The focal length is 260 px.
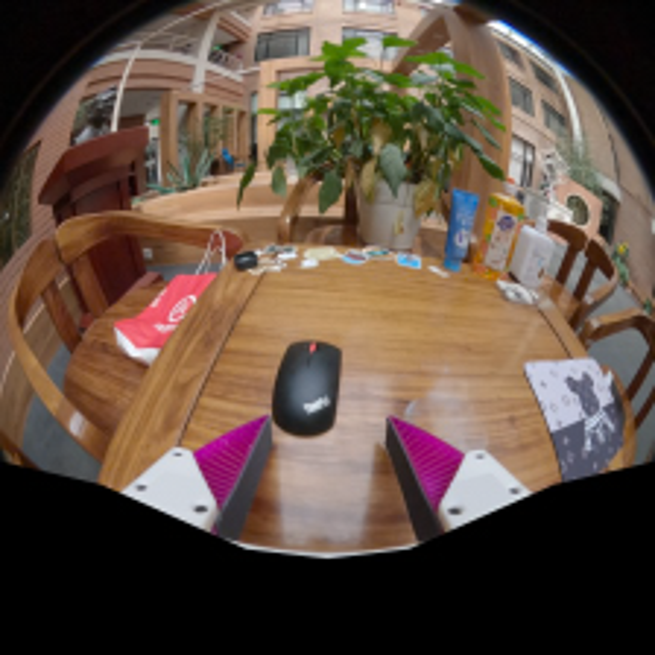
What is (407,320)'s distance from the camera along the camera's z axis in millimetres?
324

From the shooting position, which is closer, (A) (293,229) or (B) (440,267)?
(B) (440,267)

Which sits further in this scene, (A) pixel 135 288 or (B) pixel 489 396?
(A) pixel 135 288

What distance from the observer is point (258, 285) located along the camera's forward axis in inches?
14.88

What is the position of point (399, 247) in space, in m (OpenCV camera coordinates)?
(0.261, -0.293, 0.885)

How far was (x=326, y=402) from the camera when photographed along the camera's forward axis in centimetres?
20.0

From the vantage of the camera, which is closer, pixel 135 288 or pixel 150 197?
pixel 135 288

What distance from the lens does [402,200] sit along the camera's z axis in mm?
752

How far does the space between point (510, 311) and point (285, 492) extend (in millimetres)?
426

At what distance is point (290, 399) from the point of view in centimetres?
19.9

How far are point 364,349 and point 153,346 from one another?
0.392 metres

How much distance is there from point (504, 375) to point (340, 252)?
35.5cm

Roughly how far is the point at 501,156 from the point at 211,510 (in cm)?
181.2

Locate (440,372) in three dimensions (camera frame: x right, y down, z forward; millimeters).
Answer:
(121, 50, 255)

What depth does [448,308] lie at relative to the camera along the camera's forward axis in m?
0.351

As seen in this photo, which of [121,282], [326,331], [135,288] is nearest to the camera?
[326,331]

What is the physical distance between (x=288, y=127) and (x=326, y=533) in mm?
1074

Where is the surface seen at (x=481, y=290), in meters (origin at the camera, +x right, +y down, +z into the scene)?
(0.276, -0.065, 0.400)

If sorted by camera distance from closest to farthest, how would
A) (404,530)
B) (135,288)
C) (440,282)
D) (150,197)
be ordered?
(404,530)
(440,282)
(135,288)
(150,197)

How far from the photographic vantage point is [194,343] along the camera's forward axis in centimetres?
27.1

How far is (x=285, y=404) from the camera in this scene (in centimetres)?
19.8

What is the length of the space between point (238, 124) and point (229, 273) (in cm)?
735.3

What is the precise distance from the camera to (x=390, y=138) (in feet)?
2.093
